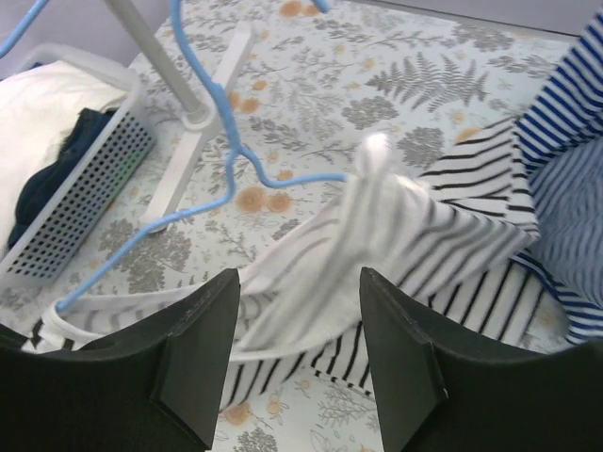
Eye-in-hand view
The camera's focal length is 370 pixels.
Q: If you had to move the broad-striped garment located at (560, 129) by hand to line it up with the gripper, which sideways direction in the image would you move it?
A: left
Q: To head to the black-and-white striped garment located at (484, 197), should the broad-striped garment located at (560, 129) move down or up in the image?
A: down
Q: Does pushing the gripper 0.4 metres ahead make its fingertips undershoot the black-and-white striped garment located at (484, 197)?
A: No
